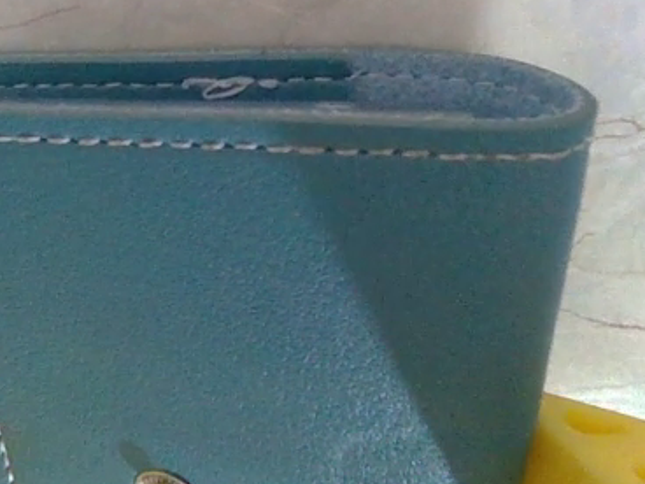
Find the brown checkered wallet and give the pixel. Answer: no brown checkered wallet in this image
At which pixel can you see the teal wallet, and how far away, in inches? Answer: (249, 272), 2.7 in
